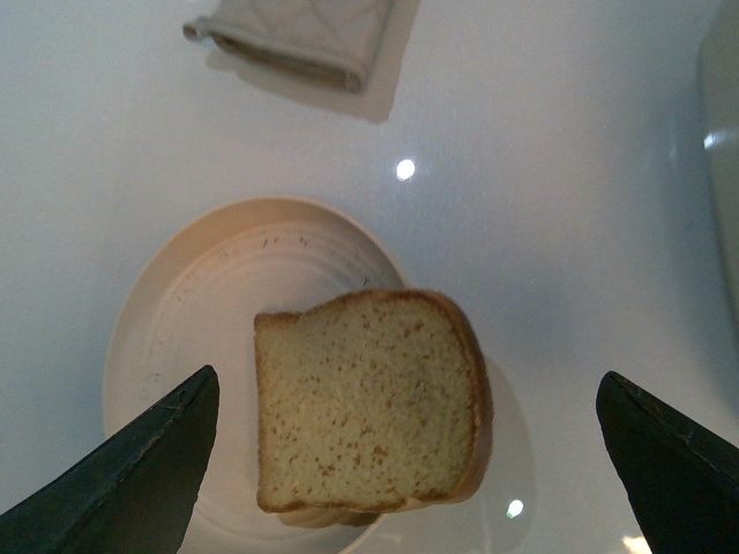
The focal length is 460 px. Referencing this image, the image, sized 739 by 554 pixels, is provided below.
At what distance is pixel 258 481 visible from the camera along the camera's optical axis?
0.26 meters

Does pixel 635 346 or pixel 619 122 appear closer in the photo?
pixel 635 346

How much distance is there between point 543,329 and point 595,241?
0.190 ft

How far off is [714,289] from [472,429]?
0.15m

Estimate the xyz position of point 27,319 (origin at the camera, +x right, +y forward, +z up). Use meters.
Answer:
(-0.288, 0.383, -0.031)

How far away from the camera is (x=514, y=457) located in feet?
0.81

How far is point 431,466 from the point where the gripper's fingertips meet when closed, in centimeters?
11.6

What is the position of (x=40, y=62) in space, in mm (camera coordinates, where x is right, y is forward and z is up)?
(-331, 460, 222)

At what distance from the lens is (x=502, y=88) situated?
297mm

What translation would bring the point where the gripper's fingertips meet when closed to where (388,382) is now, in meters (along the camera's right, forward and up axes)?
(0.001, 0.121, -0.026)

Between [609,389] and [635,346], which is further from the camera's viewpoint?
[635,346]

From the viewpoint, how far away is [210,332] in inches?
12.17

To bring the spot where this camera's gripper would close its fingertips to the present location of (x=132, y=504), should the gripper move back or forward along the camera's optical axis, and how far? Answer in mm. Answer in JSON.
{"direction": "back", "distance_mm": 31}

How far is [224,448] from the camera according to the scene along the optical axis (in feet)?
0.95

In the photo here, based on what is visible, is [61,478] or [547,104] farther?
[547,104]

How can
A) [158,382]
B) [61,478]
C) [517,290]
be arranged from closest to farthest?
[61,478]
[517,290]
[158,382]

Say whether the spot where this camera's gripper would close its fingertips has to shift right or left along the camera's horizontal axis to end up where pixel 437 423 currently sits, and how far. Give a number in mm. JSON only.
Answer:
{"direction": "right", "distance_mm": 22}

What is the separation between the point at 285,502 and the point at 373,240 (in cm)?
15.1

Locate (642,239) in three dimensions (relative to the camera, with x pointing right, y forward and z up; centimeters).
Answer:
(15.1, 25.2, 2.4)

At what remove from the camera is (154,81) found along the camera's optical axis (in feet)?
1.31

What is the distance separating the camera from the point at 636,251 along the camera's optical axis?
9.90 inches

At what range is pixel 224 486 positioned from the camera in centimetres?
28.4

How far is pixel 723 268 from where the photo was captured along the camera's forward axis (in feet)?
0.78

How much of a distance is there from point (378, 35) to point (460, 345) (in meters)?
0.23

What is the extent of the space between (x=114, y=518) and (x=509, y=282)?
0.24 m

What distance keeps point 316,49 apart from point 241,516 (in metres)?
0.30

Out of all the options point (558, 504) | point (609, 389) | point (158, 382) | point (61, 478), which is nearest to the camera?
point (61, 478)
